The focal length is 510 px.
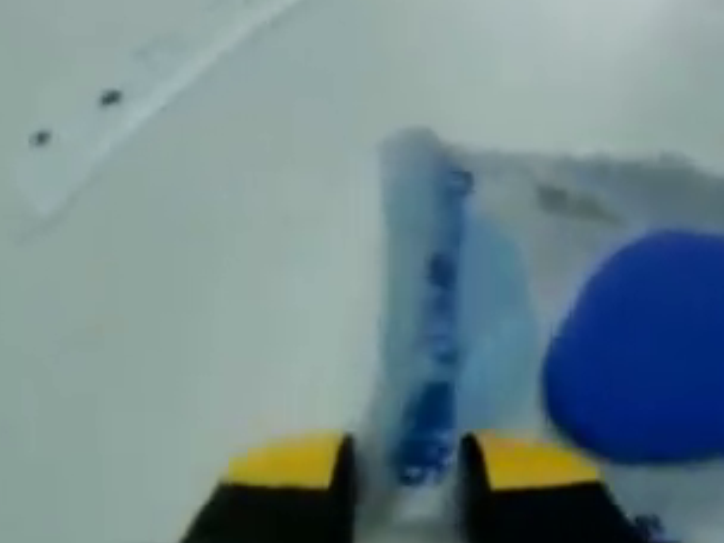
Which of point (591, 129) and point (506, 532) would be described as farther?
point (591, 129)

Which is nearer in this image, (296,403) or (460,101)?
(296,403)

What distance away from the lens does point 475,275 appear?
14.1 cm

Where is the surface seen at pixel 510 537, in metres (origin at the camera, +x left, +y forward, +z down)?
(-0.024, 0.076, 0.046)

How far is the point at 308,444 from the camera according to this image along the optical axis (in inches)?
4.39

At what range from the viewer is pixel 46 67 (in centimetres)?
19.0

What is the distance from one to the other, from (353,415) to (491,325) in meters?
0.045

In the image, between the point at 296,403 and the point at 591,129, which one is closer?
the point at 296,403

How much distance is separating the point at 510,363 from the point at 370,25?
0.151m

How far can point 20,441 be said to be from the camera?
0.125m

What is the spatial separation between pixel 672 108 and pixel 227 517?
0.222 meters

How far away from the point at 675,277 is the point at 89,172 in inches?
7.90

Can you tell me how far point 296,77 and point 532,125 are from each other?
0.302 feet

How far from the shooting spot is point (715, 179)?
147mm

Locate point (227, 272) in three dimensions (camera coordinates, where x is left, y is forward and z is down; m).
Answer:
(0.041, 0.150, 0.001)

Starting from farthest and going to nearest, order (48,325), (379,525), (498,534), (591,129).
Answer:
(591,129) → (48,325) → (379,525) → (498,534)

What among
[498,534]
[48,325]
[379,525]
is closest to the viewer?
[498,534]

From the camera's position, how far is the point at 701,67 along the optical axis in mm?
197

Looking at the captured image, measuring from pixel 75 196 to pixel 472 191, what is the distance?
0.454 ft

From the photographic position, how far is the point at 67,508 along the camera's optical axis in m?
0.118

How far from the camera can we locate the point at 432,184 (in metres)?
0.157

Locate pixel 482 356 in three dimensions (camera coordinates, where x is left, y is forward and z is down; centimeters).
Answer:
(-3.2, 13.1, 2.3)

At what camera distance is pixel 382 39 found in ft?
0.636
